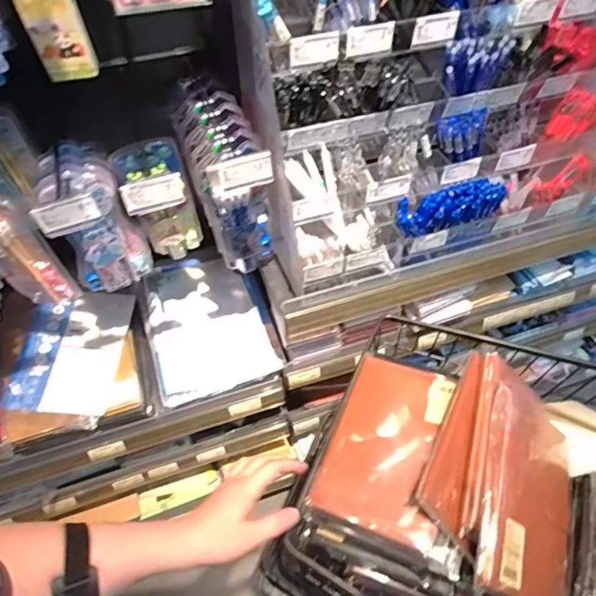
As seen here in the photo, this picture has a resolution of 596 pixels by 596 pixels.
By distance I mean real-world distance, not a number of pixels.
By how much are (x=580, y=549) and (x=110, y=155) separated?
0.764 metres

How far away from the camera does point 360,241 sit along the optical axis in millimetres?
734

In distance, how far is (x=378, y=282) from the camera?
81.5cm

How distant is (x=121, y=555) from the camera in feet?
1.370

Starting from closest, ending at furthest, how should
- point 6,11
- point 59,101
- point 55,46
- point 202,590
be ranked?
point 55,46, point 6,11, point 59,101, point 202,590

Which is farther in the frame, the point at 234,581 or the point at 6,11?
the point at 234,581

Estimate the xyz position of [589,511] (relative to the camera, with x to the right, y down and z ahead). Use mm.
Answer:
(341, 250, 545)

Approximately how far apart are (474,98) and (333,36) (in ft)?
0.802

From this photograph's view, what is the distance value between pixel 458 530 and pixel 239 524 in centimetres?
23.4

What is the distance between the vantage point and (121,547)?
420mm

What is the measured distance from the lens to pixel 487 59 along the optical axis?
65.9 cm

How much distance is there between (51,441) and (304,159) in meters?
0.690

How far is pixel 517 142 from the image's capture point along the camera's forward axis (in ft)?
2.522

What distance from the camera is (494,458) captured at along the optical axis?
0.519 m

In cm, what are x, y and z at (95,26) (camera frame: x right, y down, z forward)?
(-30.8, -41.2, 70.8)

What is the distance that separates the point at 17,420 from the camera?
2.818ft

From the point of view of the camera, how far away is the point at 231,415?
98.4cm

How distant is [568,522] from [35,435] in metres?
0.860

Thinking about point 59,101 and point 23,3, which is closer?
point 23,3

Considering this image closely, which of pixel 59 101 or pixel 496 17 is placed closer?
pixel 496 17

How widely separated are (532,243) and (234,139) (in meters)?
0.603

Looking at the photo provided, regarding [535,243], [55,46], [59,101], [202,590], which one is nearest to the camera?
[55,46]

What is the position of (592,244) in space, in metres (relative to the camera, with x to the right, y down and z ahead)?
(0.626, -0.113, 0.989)
